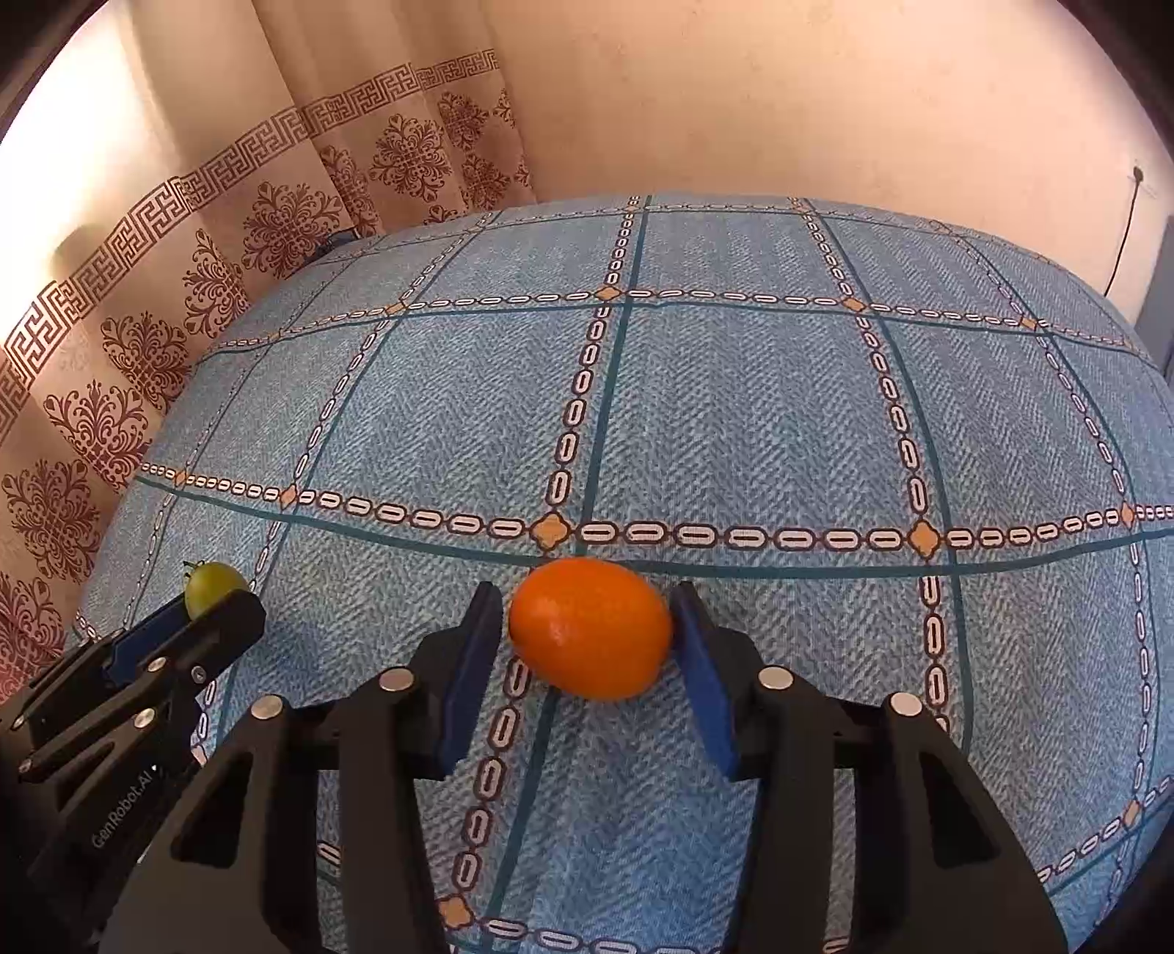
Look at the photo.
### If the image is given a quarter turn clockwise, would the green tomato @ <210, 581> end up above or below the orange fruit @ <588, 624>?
above

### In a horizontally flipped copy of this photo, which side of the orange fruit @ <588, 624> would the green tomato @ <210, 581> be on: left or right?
right

